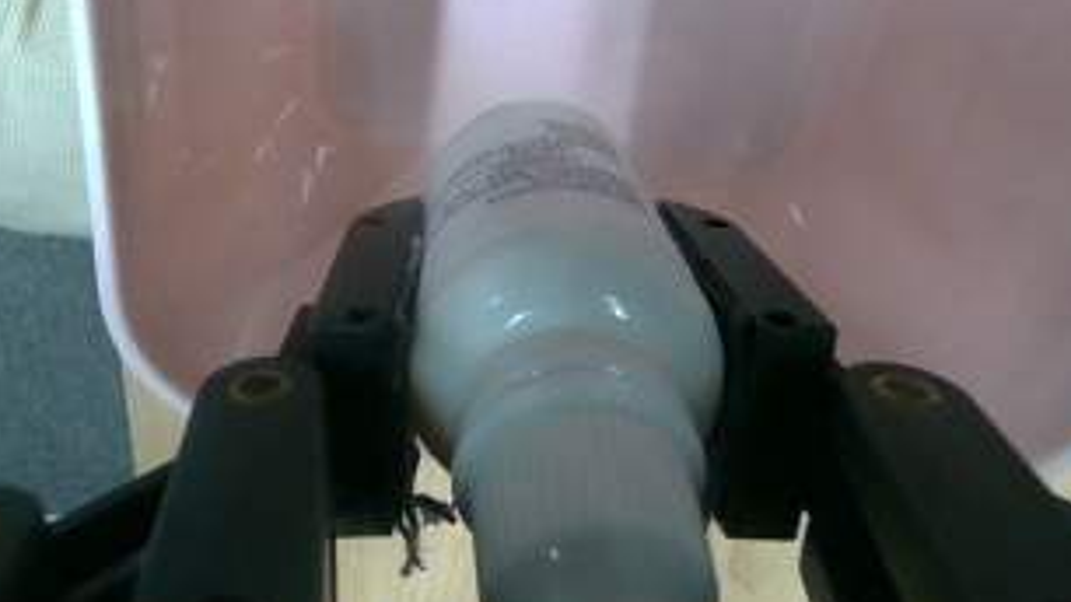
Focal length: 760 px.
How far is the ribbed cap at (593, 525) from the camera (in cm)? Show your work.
Physical size ≈ 1.9 cm
Endpoints: (470, 525), (701, 525)
Size in pixels = 701 - 470 = 231 px
Depth = focal length × physical size / size in pixels = 760 × 1.9 / 231 = 6.3 cm
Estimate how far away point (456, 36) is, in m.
0.216
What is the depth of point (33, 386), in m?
1.087
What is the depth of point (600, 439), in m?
0.064
